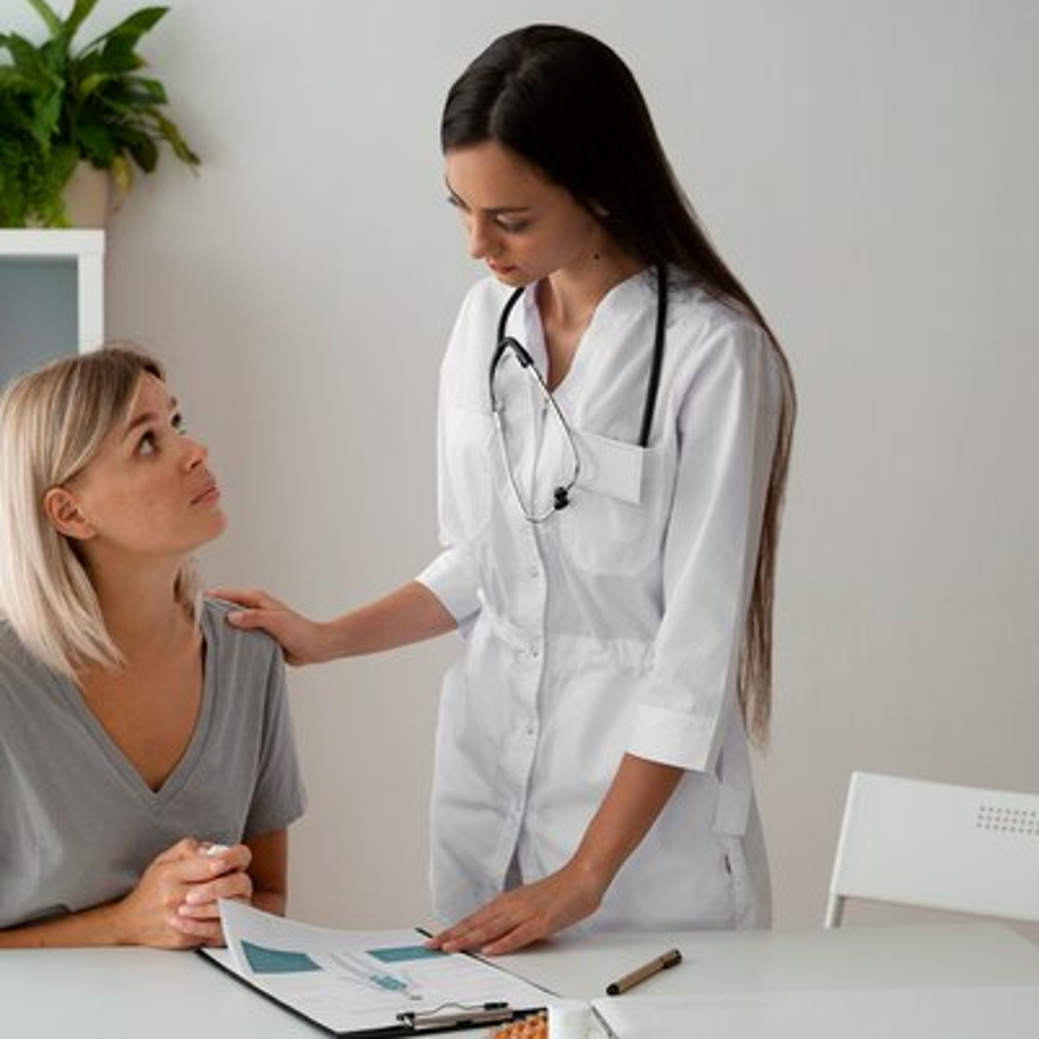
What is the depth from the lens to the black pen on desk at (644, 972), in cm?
162.9
